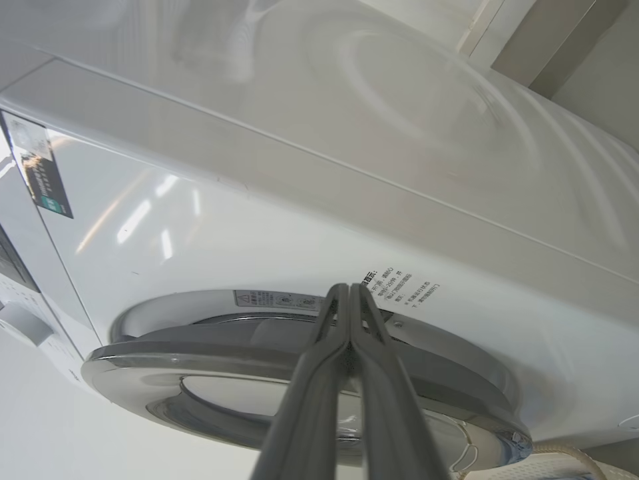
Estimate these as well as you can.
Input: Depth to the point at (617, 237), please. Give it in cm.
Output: 29.8
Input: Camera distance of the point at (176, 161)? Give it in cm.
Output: 19.1
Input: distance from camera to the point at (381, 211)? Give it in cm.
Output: 21.6
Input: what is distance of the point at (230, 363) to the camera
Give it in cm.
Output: 20.2
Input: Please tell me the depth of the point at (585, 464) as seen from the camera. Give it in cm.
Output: 38.7
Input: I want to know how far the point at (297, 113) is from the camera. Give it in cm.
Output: 25.7
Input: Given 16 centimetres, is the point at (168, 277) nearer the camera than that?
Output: Nope.
